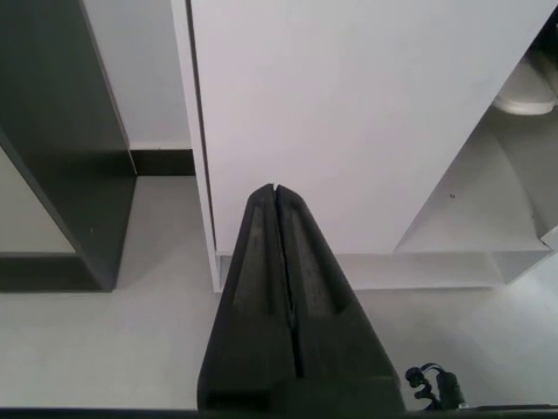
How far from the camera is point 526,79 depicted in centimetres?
39.2

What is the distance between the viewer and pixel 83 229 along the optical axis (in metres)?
0.472

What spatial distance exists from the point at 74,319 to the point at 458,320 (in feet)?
1.980

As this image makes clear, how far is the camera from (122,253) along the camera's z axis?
63.5 cm

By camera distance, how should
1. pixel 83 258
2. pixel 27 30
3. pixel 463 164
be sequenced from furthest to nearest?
pixel 463 164, pixel 83 258, pixel 27 30

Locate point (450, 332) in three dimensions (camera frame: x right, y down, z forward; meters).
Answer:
(0.265, 0.191, 0.612)

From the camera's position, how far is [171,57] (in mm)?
552

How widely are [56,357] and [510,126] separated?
76.9cm

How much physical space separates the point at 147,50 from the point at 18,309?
1.467 feet

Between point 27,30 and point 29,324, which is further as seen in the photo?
point 29,324

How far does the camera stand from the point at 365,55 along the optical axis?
0.271m

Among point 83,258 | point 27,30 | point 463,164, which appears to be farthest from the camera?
point 463,164

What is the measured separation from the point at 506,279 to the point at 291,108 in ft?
1.687

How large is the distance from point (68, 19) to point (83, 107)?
0.342 feet

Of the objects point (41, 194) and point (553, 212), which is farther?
point (553, 212)

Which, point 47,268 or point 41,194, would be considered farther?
point 47,268

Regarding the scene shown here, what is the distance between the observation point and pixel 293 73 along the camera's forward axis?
0.915ft

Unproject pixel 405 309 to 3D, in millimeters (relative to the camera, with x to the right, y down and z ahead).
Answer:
(200, 160, 626)

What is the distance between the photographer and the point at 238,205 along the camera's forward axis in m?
0.408

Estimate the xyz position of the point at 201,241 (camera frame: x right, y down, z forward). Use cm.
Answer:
(-13.8, 5.7, 66.2)

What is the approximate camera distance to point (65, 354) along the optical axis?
0.530 meters

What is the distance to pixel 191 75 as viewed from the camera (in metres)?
0.276

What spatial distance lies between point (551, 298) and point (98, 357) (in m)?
0.729
